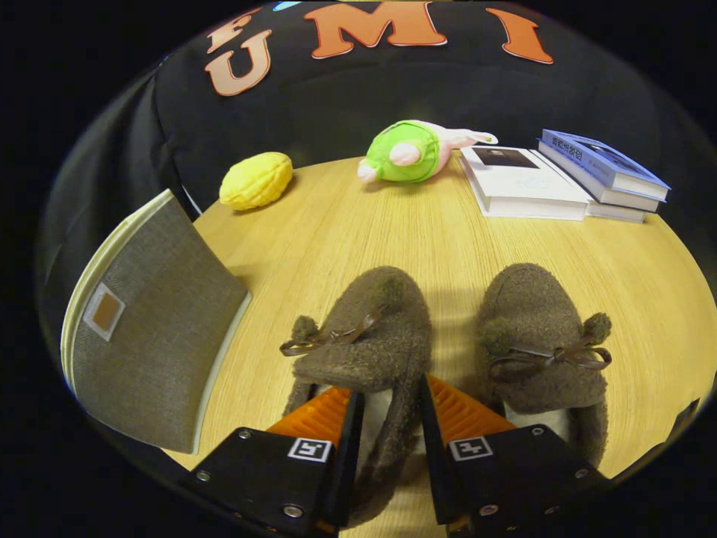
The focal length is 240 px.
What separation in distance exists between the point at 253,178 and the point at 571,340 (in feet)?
1.760

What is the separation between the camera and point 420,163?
32.0 cm

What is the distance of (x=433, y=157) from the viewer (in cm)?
32.3

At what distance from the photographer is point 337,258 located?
29.6 centimetres

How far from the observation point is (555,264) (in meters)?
0.199

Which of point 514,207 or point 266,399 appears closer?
point 266,399

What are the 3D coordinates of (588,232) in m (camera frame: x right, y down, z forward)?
(0.301, -0.063, 0.215)

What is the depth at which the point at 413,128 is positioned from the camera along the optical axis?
1.009ft

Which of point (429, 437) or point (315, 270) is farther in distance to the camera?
point (315, 270)

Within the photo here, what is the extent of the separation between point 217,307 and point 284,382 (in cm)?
12.3

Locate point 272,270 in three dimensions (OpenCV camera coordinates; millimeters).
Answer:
(-116, 1, 318)

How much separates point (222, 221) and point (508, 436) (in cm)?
63.5

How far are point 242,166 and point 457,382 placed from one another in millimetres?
565

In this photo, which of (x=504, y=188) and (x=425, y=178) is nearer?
(x=504, y=188)

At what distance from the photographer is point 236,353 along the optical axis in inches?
8.98

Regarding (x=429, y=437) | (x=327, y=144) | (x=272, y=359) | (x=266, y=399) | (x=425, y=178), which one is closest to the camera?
(x=429, y=437)

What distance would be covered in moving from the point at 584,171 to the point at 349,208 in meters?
0.394

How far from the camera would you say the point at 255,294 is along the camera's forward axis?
0.959 ft

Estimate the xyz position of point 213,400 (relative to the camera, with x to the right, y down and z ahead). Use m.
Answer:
(-0.160, 0.153, 0.187)

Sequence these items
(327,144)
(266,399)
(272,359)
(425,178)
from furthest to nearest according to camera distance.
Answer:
1. (327,144)
2. (425,178)
3. (272,359)
4. (266,399)

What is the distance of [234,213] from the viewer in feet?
1.727

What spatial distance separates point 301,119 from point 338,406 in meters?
0.788

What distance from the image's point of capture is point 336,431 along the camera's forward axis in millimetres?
78
